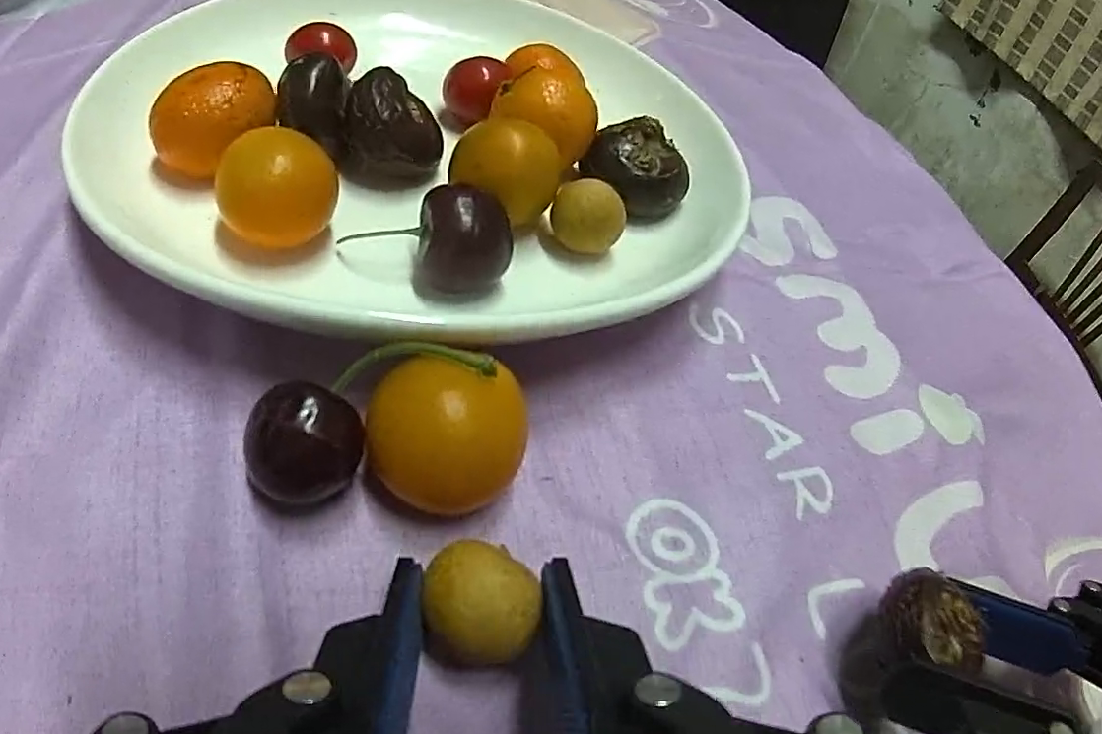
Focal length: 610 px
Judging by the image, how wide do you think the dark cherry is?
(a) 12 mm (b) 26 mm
b
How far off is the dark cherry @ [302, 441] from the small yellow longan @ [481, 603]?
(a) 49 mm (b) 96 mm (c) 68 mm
a
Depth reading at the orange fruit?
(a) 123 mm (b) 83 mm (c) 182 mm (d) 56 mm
a
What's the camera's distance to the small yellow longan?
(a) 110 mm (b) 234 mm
a
